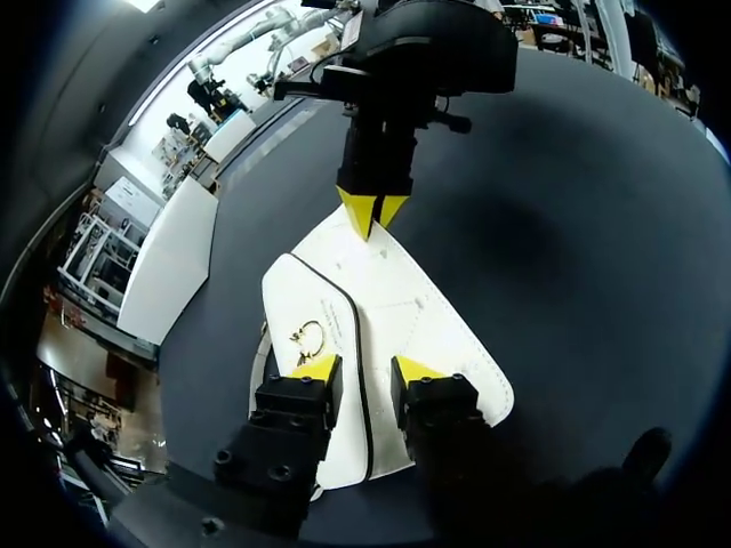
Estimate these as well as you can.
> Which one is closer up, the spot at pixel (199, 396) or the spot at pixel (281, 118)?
The spot at pixel (199, 396)
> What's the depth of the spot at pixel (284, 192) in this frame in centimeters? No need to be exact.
Around 42 cm
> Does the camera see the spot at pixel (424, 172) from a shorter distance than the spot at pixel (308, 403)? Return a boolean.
False
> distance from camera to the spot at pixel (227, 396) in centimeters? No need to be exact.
Around 25 cm
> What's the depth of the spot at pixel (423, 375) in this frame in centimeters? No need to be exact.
Around 9 cm
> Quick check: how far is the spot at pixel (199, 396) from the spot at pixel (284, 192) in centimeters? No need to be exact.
Around 40 cm
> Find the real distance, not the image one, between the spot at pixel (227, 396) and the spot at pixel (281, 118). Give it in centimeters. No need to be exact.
Around 109 cm
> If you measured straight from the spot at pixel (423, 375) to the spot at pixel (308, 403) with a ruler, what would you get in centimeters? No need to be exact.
Around 5 cm
